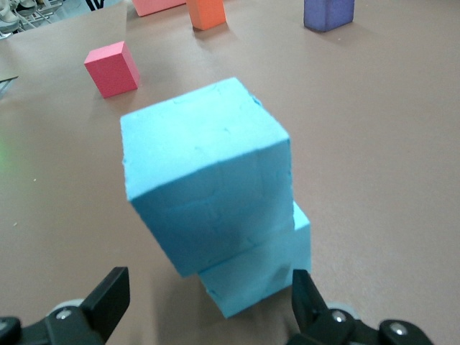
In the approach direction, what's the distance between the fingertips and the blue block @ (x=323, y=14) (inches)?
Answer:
Something like 11.9in.
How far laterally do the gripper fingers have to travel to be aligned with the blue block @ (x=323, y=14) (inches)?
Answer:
About 6.2in right.
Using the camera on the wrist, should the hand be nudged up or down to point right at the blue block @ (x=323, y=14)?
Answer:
The answer is up.
